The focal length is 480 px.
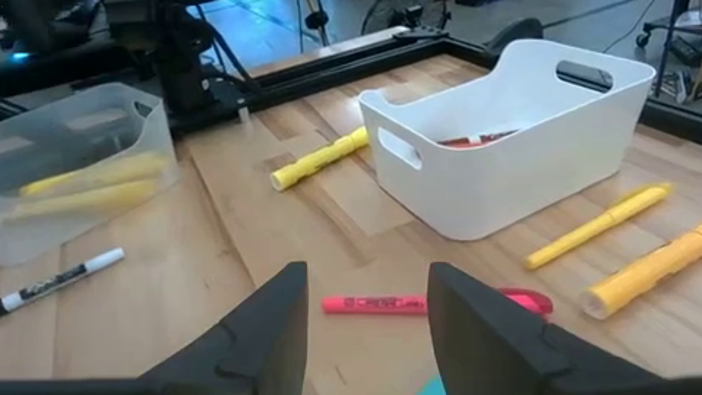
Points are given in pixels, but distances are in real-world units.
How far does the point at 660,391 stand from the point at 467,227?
299 mm

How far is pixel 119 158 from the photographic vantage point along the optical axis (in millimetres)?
419

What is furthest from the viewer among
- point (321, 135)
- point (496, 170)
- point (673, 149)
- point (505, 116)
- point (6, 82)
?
point (6, 82)

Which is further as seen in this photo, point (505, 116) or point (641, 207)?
point (505, 116)

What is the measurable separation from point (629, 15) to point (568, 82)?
3.496 metres

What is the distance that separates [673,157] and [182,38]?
0.491 meters

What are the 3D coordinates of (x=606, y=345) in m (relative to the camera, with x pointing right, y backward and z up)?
(0.138, -0.262, -0.081)

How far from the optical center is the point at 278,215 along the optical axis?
1.320 ft

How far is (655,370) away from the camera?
24.7cm

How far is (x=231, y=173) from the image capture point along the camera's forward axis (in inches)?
18.66

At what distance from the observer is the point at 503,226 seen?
1.155 ft

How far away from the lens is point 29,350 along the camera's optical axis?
306mm

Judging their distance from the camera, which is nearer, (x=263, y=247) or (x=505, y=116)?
(x=263, y=247)

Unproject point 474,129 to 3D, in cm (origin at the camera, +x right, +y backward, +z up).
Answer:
(11.6, -45.7, 6.4)

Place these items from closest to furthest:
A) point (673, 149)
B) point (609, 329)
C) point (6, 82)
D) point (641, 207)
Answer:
1. point (609, 329)
2. point (641, 207)
3. point (673, 149)
4. point (6, 82)

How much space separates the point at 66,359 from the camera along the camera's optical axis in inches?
11.61

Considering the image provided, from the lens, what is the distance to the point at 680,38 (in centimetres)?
259.0

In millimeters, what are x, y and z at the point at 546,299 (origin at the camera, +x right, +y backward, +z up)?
(114, -283, -60)

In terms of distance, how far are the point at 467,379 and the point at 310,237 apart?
29.2 cm

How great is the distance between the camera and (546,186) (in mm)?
352

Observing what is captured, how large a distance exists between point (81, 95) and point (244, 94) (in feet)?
0.619

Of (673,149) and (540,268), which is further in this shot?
(673,149)

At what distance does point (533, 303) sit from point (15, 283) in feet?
1.272
